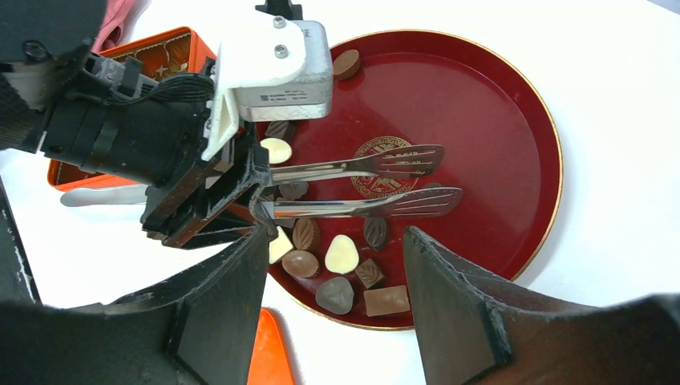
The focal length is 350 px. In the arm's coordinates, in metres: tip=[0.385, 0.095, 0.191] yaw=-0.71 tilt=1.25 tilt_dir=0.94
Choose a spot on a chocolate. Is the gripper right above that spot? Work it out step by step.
Chocolate: at (386, 300)
Where the gripper would land: (380, 277)
Gap right in the image ~ 0.004 m
Gap up in the image ~ -0.020 m
Image right, in the arm's axes = (cos(yaw), sin(yaw)) = (cos(-0.71), sin(-0.71)) = (0.758, -0.652)
Image up, in the arm's axes = (-sin(yaw), cos(yaw)) = (0.652, 0.758)
Move = gap right * image right + gap up * image up = 0.004 * (0.758, -0.652) + (-0.020) * (0.652, 0.758) = (-0.010, -0.018) m
Goal = tip + move = (0.385, 0.095) + (-0.010, -0.018) = (0.375, 0.077) m
Length of the move = sqrt((-0.010)**2 + (-0.018)**2) = 0.021 m
Lined up (within 0.02 m)? 0.021 >= 0.02, so no
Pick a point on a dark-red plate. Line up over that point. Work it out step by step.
Dark-red plate: at (435, 92)
Where the gripper would land: (380, 277)
Gap right in the image ~ 0.063 m
Gap up in the image ~ 0.187 m
Image right, in the arm's axes = (cos(yaw), sin(yaw)) = (cos(-0.71), sin(-0.71)) = (0.758, -0.652)
Image up, in the arm's axes = (-sin(yaw), cos(yaw)) = (0.652, 0.758)
Move = gap right * image right + gap up * image up = 0.063 * (0.758, -0.652) + 0.187 * (0.652, 0.758) = (0.170, 0.101) m
Goal = tip + move = (0.385, 0.095) + (0.170, 0.101) = (0.555, 0.196) m
Length of the move = sqrt(0.170**2 + 0.101**2) = 0.198 m
Lined up before moving (within 0.02 m)? 0.198 >= 0.02, so no
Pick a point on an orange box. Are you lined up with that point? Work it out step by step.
Orange box: at (173, 52)
Where the gripper would land: (380, 277)
Gap right in the image ~ -0.248 m
Gap up in the image ~ 0.280 m
Image right, in the arm's axes = (cos(yaw), sin(yaw)) = (cos(-0.71), sin(-0.71)) = (0.758, -0.652)
Image up, in the arm's axes = (-sin(yaw), cos(yaw)) = (0.652, 0.758)
Move = gap right * image right + gap up * image up = -0.248 * (0.758, -0.652) + 0.280 * (0.652, 0.758) = (-0.005, 0.374) m
Goal = tip + move = (0.385, 0.095) + (-0.005, 0.374) = (0.380, 0.469) m
Length of the move = sqrt((-0.005)**2 + 0.374**2) = 0.374 m
Lined up (within 0.02 m)? 0.374 >= 0.02, so no
